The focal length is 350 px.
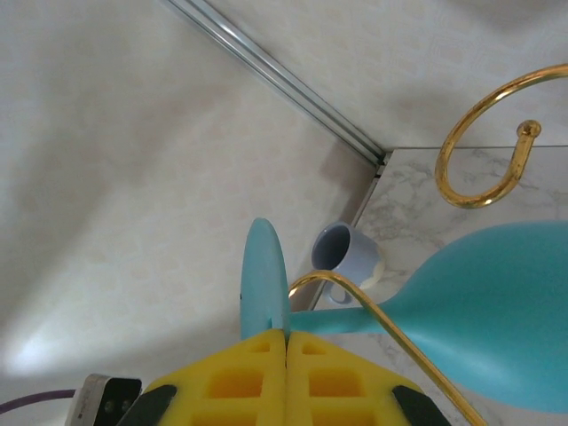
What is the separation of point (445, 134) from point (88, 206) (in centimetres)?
56.2

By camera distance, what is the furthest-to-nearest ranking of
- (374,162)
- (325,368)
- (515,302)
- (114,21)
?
1. (374,162)
2. (114,21)
3. (515,302)
4. (325,368)

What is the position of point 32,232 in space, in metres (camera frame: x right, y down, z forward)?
(-0.361, 0.024, 0.497)

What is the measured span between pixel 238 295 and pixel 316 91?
1.340 ft

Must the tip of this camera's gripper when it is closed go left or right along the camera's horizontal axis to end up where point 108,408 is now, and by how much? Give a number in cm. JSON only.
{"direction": "left", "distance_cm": 13.6}

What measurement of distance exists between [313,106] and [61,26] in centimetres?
41.0

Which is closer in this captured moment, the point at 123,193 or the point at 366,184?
the point at 123,193

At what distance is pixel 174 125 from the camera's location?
1.868 ft

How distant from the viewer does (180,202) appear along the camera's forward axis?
0.594 m

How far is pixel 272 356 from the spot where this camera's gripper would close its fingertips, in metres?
0.019

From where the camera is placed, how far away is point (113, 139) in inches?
20.90

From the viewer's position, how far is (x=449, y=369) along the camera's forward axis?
0.132 m

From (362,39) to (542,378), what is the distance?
418 millimetres

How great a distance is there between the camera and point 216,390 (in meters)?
0.071

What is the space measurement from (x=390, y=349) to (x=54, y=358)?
0.508 metres

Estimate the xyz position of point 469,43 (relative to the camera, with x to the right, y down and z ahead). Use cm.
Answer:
(18.9, -17.7, 35.4)

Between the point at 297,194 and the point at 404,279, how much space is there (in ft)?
0.881

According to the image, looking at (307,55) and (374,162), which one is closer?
(307,55)

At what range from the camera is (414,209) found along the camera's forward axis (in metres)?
0.575

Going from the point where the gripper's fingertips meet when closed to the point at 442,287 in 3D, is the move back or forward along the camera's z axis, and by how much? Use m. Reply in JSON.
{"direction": "forward", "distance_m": 0.039}

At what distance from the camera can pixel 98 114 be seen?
516 mm

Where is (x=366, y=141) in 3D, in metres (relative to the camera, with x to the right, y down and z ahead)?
(0.171, -0.153, 0.718)

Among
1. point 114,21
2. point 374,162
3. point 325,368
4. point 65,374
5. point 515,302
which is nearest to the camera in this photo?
point 325,368

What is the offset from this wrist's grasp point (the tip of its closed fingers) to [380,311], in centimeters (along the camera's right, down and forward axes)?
(3.5, -0.1, 3.6)

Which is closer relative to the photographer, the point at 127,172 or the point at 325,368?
the point at 325,368

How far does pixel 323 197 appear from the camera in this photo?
73.0 centimetres

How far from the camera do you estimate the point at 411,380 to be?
0.448 m
